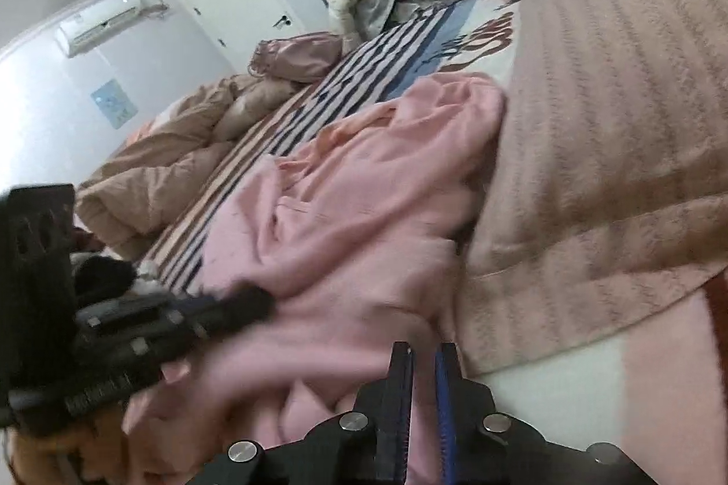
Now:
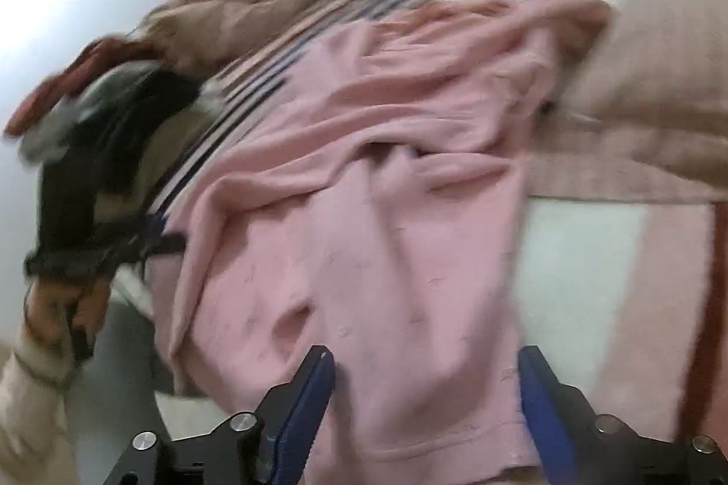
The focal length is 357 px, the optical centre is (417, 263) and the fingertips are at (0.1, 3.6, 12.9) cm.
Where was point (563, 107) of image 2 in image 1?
[477, 236]
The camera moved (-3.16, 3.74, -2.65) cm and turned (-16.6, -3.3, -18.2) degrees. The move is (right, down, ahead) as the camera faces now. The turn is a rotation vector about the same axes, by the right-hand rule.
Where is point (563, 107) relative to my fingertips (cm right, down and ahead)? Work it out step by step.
Match in image 1: (477, 236)
Lens distortion: too large to triangulate
Depth by eye ≈ 15.2 cm
Right of the camera ≈ 7.1 cm
Down from the camera ≈ -7.6 cm
From the fingertips = (right, down, depth) - fingertips = (7.1, -7.6, 15.2) - (0.1, 3.6, 12.9) = (7.0, -11.2, 2.3) cm
Is that point where the fingertips would close? no
